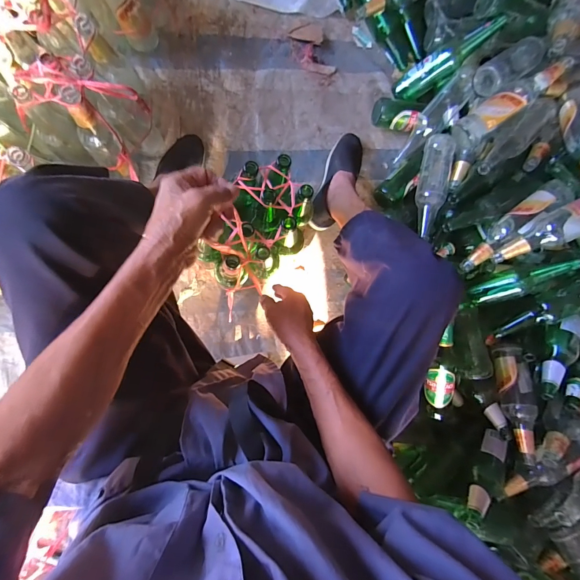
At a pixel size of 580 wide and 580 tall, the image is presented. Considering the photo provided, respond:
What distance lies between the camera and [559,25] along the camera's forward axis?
0.668 meters

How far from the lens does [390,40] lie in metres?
0.852

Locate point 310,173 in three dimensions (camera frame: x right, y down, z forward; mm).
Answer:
(53, -302, 839)

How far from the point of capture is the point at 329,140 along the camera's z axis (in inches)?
33.12

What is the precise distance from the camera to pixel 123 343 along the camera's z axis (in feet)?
1.035

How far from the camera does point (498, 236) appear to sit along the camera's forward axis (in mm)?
723

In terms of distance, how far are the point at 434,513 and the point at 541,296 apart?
64.2 centimetres

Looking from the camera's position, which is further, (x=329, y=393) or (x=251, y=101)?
(x=251, y=101)

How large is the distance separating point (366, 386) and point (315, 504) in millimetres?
175

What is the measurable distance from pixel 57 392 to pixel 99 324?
0.064 meters

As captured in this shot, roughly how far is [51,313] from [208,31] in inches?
32.65

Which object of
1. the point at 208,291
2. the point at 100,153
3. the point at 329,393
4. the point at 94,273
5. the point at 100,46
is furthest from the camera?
the point at 208,291

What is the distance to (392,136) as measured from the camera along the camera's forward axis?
2.883 feet

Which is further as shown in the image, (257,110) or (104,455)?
(257,110)

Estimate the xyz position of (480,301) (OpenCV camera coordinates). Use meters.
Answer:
(0.451, 0.028, 0.764)

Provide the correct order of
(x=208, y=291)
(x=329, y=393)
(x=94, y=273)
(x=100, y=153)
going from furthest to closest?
(x=208, y=291)
(x=100, y=153)
(x=329, y=393)
(x=94, y=273)

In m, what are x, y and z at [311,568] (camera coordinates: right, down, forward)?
(0.015, 0.185, 0.215)

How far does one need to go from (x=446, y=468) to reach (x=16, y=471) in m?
0.803

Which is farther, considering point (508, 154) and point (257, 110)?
point (257, 110)

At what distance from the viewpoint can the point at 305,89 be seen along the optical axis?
835 mm

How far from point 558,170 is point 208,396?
0.873m

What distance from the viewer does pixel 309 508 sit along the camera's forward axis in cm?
29.0

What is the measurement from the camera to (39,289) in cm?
31.9
